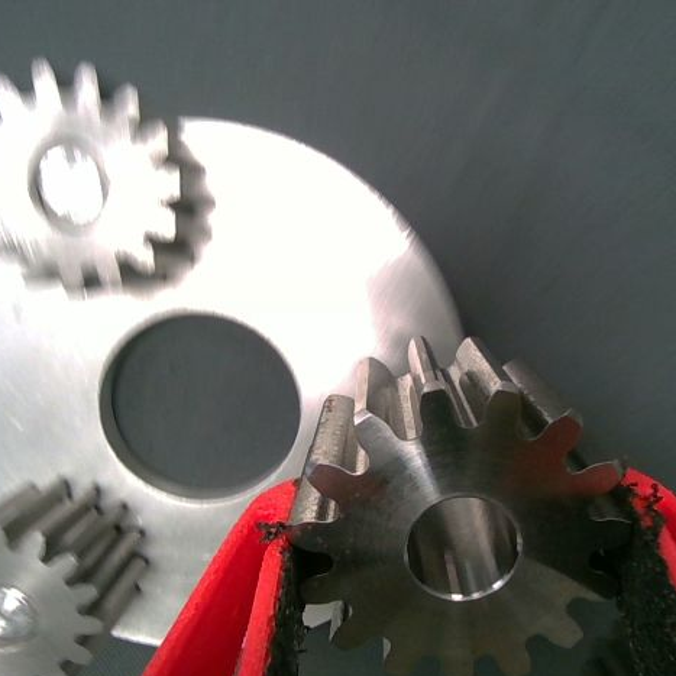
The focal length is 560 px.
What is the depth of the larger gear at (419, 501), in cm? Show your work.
Physical size ≈ 4.3 cm
Edge pixels: (305, 471), (599, 550)
Size in the image = √((599 - 305)² + (550 - 471)²) = 304 px
Depth = focal length × physical size / size in the image = 560 × 4.3 / 304 = 7.9 cm
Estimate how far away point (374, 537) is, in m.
0.076
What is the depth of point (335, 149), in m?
0.142
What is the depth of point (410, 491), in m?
0.074
